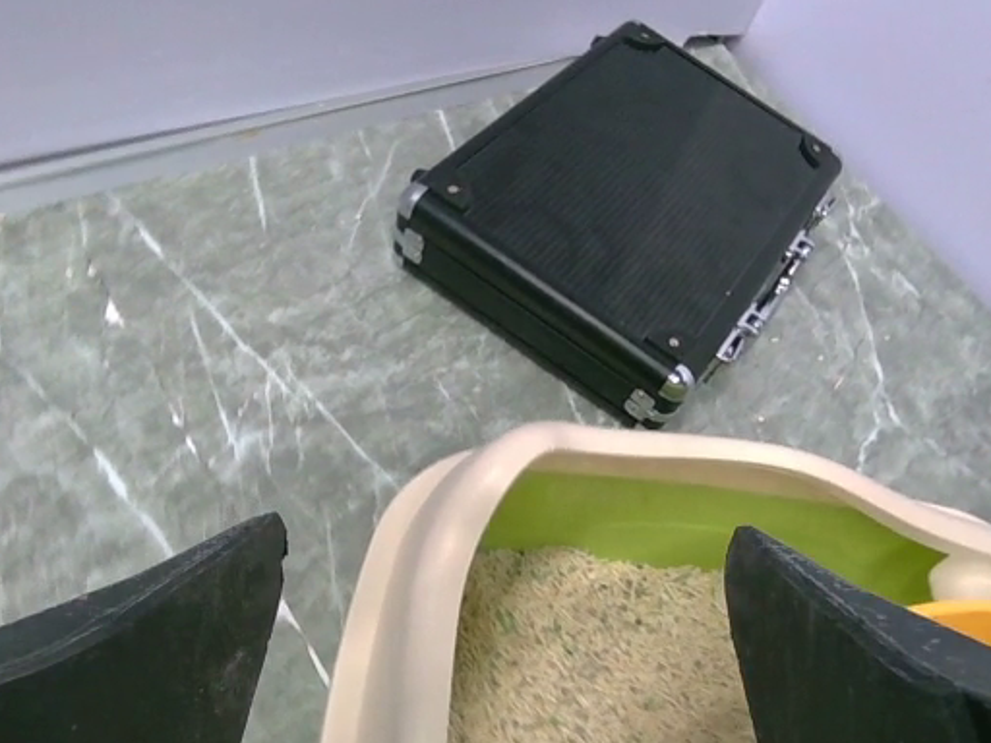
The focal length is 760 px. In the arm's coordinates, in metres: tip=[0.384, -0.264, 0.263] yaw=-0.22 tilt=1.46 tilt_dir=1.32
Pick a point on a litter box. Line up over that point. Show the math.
Litter box: at (645, 498)
Spot straight below the gripper: (431, 677)
Error right in the picture ~ 0.101 m
Error up in the picture ~ 0.109 m
Picture right, in the arm's axes = (cos(yaw), sin(yaw)) = (cos(-0.22), sin(-0.22)) = (0.976, -0.218)
Picture up, in the arm's axes = (-sin(yaw), cos(yaw)) = (0.218, 0.976)
Move = error right * picture right + error up * picture up = 0.101 * (0.976, -0.218) + 0.109 * (0.218, 0.976) = (0.122, 0.084) m
Goal = tip + move = (0.384, -0.264) + (0.122, 0.084) = (0.506, -0.180) m
Distance to move = sqrt(0.122**2 + 0.084**2) = 0.148 m
Already lined up (within 0.02 m)? 0.148 >= 0.02, so no
